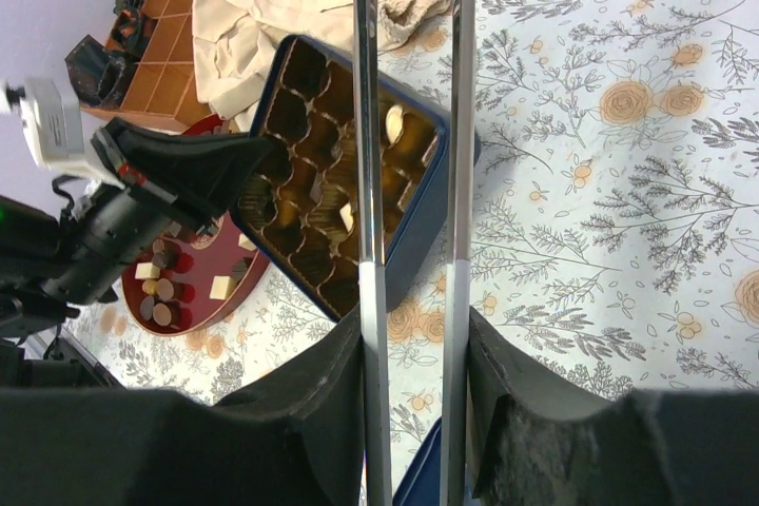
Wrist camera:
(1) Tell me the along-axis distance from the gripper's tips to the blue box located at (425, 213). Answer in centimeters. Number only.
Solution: 16.8
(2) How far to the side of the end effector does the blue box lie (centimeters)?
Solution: 0.6 right
